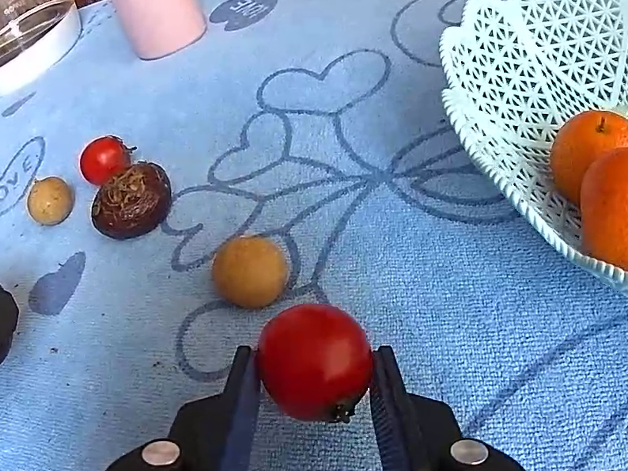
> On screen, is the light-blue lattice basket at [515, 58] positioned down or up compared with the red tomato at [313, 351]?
up
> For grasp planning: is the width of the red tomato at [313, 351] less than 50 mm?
yes
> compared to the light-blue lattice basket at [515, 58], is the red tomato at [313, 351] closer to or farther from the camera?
closer
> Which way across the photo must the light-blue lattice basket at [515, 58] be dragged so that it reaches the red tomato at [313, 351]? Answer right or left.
left
